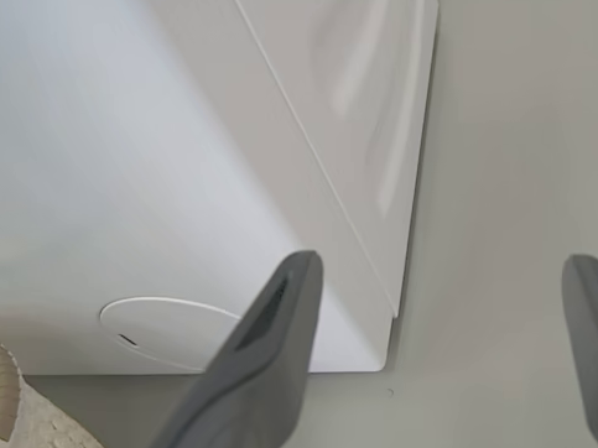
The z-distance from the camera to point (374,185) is 38.9cm.
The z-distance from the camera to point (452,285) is 42.9cm.
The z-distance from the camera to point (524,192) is 45.1cm.
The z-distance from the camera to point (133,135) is 23.9cm.
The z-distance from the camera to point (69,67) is 21.5cm.
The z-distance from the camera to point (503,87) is 53.0cm.
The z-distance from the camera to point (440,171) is 49.6cm.
